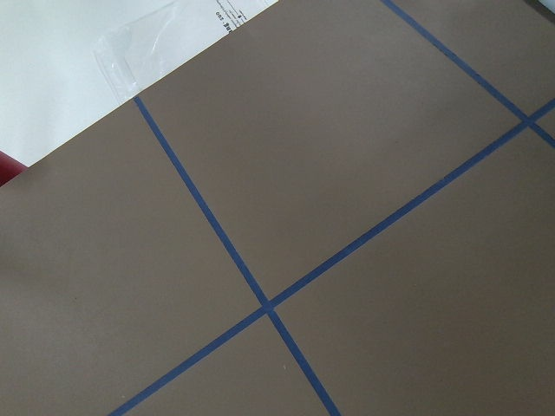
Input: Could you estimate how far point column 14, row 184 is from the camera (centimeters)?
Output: About 62.6cm
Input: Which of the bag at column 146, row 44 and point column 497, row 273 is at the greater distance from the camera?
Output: The bag at column 146, row 44
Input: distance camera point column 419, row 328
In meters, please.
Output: About 0.449m
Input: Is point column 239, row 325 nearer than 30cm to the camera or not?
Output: No
